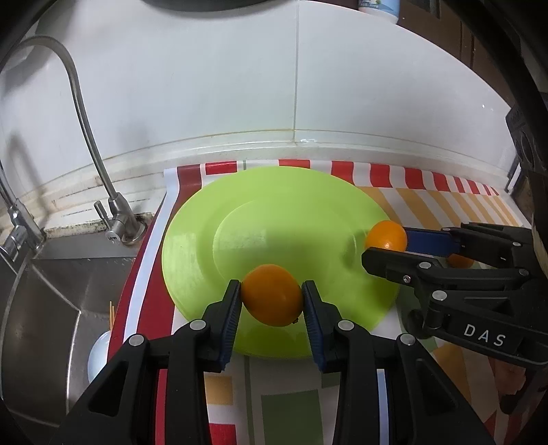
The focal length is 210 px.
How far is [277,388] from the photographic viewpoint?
0.366ft

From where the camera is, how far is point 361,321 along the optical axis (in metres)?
0.127

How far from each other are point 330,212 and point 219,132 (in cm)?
17.2

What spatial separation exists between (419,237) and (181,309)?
0.600ft

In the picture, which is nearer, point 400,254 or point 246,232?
point 400,254

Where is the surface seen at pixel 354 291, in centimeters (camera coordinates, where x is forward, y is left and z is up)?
(15.1, -6.5, -4.6)

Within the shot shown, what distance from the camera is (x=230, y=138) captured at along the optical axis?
25.3 cm

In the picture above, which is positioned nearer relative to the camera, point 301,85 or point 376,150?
point 301,85

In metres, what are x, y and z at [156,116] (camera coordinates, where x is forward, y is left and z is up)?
(0.213, 0.150, 0.151)

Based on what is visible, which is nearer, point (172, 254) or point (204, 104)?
point (172, 254)

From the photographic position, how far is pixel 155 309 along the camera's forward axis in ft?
0.489

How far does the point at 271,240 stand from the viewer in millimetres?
196

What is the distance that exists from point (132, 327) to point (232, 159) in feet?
0.740

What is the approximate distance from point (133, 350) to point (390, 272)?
0.133 m

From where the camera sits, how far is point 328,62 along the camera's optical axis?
0.187m

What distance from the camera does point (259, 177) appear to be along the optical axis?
248 millimetres

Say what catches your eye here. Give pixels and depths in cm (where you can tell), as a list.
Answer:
- white tiled wall [223,86]: 20.2 cm
- steel sink [51,308]
- curved steel tap [83,113]
- orange [272,295]: 10.3 cm
- green plate [206,240]: 19.0 cm

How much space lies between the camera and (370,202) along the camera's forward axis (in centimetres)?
21.4
